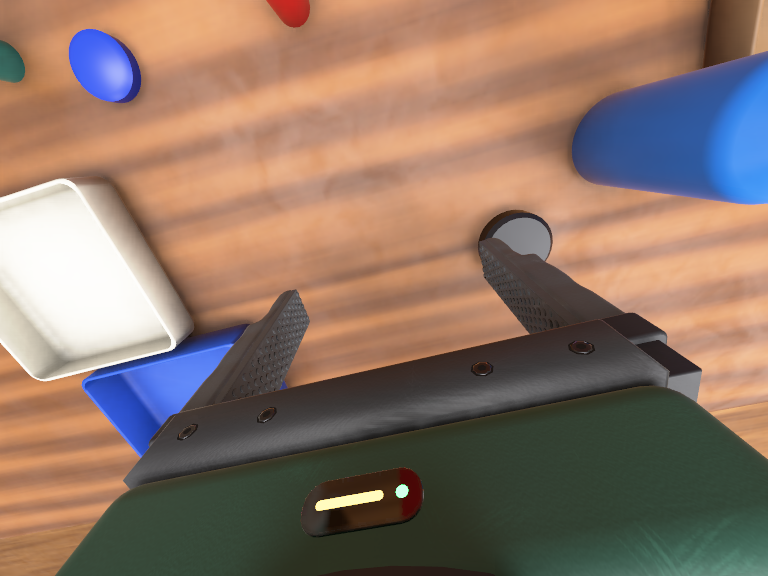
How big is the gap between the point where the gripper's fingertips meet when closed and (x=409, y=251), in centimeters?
5.8

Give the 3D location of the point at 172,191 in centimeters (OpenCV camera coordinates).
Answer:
(-15.0, -6.9, 21.8)

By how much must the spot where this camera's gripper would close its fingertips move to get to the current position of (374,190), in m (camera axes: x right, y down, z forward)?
(-0.010, -0.066, 0.032)

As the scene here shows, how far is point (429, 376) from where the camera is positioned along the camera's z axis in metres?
0.069

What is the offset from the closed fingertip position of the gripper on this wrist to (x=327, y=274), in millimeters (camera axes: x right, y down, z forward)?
(-48, -8, 57)

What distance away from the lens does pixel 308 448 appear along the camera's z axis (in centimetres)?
6.1

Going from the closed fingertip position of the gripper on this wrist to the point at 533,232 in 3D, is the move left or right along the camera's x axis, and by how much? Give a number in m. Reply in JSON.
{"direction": "right", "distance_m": 0.101}

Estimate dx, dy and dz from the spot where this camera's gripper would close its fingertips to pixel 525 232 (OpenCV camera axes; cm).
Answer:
(9.5, -3.6, 2.8)

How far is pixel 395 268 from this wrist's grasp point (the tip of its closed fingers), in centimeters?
5.7

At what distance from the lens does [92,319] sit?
0.256 metres

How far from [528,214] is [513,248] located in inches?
0.97

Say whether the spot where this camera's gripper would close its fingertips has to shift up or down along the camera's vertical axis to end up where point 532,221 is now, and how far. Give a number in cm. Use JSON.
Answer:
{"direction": "up", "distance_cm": 4.3}

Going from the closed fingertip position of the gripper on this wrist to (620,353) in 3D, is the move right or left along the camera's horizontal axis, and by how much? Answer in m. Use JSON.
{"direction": "right", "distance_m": 0.043}

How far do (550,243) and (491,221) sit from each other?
0.044 metres

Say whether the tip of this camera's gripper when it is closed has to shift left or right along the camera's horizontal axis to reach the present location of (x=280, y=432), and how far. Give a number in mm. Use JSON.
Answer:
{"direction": "left", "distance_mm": 26}

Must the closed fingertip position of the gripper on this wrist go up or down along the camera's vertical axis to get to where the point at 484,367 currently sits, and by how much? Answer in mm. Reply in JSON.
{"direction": "down", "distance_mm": 20}

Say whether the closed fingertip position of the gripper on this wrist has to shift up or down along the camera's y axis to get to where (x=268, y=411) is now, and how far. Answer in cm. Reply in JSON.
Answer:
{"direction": "down", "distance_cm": 3.2}

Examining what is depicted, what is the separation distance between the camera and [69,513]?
363mm

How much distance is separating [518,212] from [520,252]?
0.093 feet

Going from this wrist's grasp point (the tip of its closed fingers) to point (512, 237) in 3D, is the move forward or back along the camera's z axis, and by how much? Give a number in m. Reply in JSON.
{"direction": "forward", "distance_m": 0.030}
